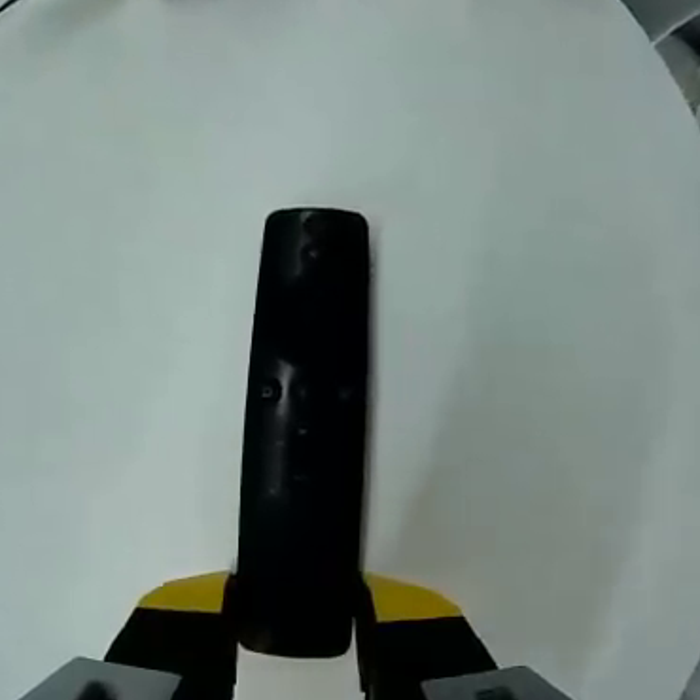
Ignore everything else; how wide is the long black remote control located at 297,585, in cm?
About 3.6 centimetres

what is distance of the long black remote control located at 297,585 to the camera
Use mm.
About 103 millimetres

